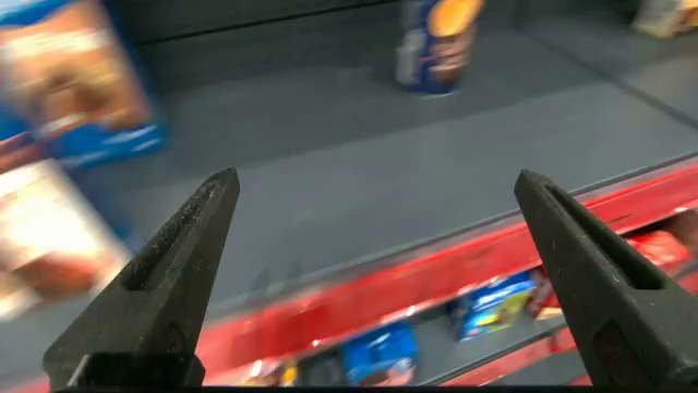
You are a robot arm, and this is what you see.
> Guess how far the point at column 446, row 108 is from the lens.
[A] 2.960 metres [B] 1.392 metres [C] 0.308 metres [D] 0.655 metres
C
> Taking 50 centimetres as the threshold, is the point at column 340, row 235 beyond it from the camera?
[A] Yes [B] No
B
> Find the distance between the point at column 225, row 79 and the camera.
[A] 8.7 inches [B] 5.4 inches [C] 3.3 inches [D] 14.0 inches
D
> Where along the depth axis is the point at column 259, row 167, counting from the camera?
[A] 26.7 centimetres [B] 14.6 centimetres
A
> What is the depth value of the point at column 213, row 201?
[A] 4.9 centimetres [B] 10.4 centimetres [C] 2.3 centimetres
B
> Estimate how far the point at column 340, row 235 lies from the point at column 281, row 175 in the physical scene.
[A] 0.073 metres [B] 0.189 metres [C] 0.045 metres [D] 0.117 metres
A
